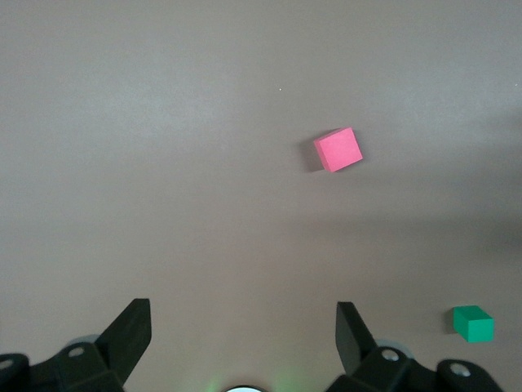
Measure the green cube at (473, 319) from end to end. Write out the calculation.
Real size ≈ 7.2 cm
Edge pixels: (473, 305), (473, 341)
Apparent size = 341 − 305 = 36 px
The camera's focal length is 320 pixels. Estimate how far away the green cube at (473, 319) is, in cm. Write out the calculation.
Distance = focal length × real size / apparent size = 320 × 7.2 / 36 = 64.0 cm
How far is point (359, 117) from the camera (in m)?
0.590
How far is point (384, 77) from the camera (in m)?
0.577
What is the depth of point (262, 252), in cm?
64.2
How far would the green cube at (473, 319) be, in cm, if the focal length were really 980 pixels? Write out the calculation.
Distance = focal length × real size / apparent size = 980 × 7.2 / 36 = 196.0 cm
